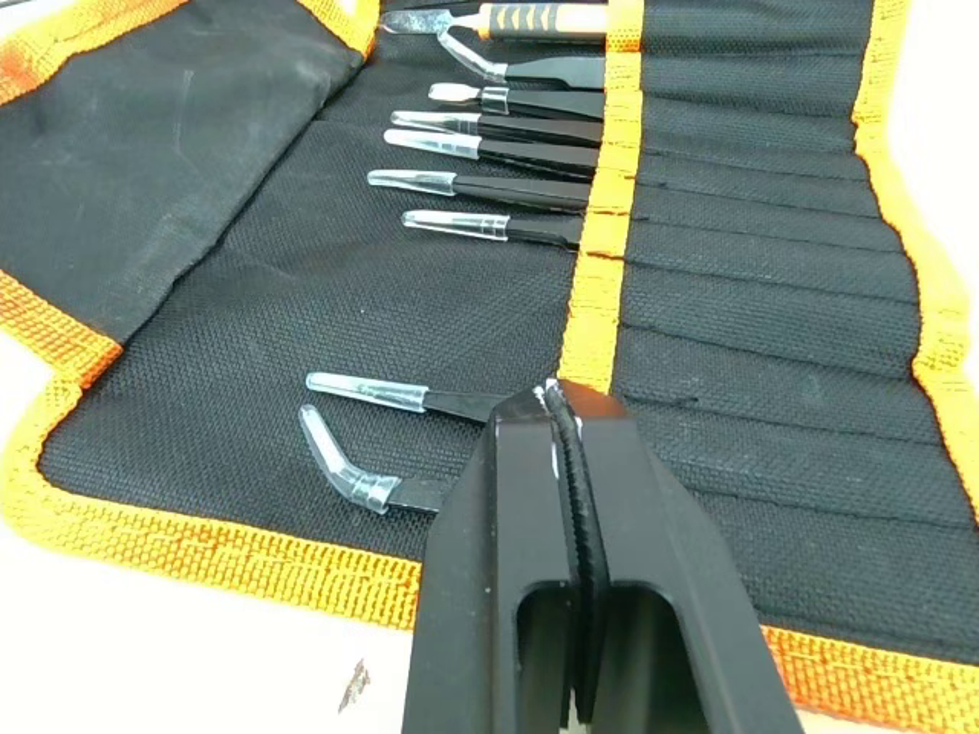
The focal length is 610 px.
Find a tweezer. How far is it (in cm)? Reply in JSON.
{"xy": [569, 161], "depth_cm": 15.7}
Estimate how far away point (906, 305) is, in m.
0.120
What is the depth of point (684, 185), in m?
0.149
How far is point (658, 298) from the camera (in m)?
0.125
